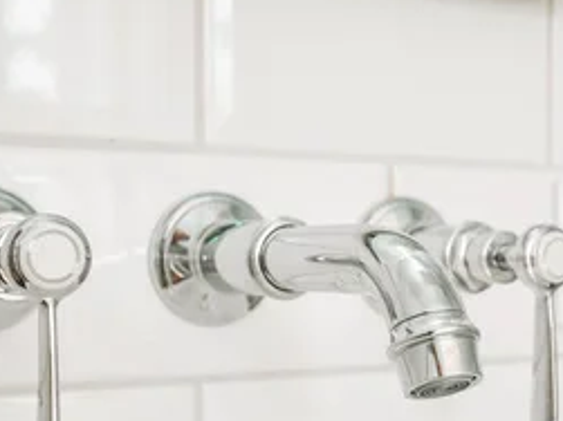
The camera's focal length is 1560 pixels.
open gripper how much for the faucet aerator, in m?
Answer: Roughly 0.028 m.
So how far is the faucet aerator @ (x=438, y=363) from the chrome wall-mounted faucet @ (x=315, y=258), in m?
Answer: Roughly 0.084 m.
